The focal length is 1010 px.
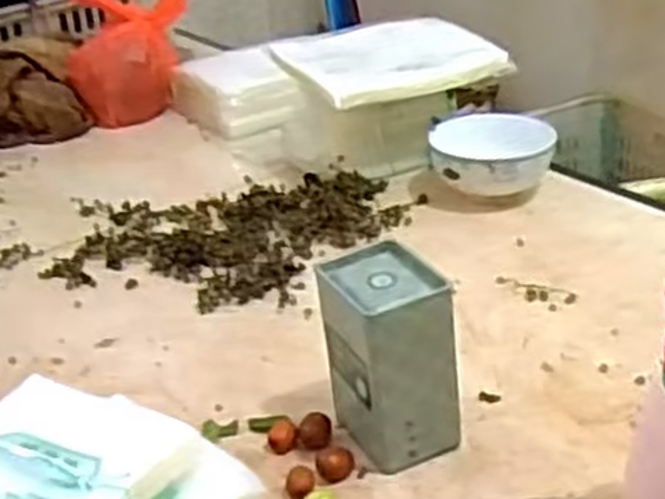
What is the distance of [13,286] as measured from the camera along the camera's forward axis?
0.897 m

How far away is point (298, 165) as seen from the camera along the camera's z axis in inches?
42.23

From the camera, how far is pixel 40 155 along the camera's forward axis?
1192 mm

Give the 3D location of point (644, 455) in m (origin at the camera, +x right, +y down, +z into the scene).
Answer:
(0.157, 0.103, 0.514)

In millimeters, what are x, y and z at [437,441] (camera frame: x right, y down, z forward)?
(66, 122, 644)

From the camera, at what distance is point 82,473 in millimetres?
439

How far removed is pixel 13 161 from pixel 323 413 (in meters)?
0.644

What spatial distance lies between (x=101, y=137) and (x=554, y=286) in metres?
0.632

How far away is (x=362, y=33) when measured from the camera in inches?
43.48

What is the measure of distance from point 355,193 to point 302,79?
0.418ft

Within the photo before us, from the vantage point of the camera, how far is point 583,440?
2.165ft

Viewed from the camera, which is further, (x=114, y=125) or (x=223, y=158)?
(x=114, y=125)

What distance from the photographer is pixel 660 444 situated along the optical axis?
0.505 m

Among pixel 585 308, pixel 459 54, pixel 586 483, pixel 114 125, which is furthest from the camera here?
pixel 114 125

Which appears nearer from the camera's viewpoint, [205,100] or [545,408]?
[545,408]

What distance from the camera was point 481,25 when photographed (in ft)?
6.055

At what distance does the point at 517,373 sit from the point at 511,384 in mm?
14

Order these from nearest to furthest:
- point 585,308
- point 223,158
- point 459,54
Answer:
point 585,308 < point 459,54 < point 223,158

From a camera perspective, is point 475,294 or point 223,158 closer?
point 475,294

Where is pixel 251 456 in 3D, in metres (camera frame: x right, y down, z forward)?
(-0.053, 0.136, 0.663)

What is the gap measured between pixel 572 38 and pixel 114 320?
1.155 meters

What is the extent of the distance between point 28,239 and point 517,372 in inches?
19.78

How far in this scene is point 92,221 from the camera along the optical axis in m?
0.997
